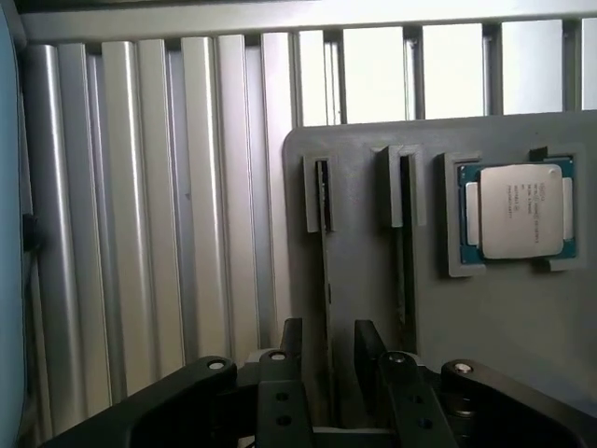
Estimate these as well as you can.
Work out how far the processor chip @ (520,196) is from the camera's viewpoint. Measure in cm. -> 16.4 cm
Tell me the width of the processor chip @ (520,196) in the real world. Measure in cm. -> 3.8 cm
